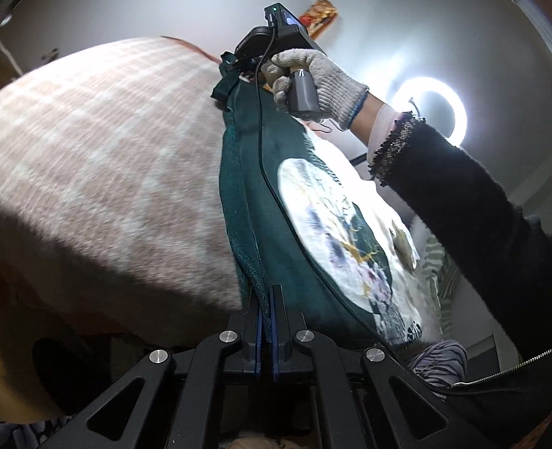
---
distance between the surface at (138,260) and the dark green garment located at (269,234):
110 millimeters.
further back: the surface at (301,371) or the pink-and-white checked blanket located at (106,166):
The pink-and-white checked blanket located at (106,166).
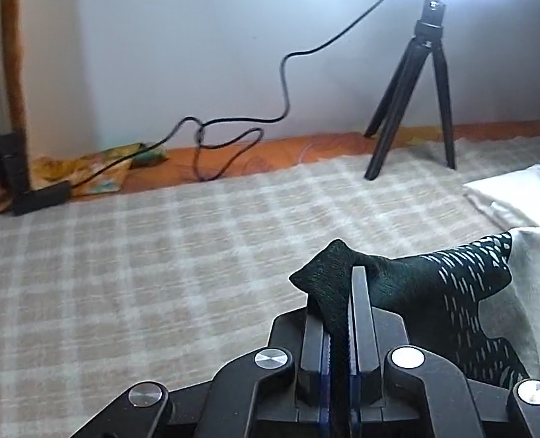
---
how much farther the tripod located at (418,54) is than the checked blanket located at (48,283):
96 millimeters.
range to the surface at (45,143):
376 millimeters.
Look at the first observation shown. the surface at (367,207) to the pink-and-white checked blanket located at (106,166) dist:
504 millimeters.
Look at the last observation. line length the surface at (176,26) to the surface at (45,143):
180 millimeters.
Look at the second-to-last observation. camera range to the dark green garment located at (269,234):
191 millimeters.
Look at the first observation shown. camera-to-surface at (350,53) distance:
482 millimeters.
